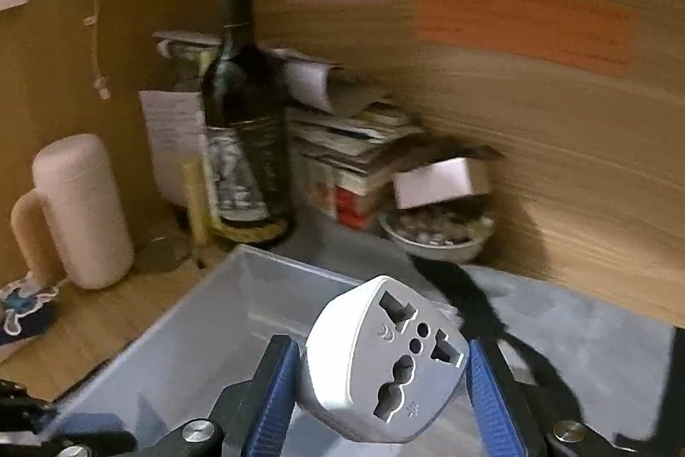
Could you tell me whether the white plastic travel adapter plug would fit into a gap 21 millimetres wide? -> no
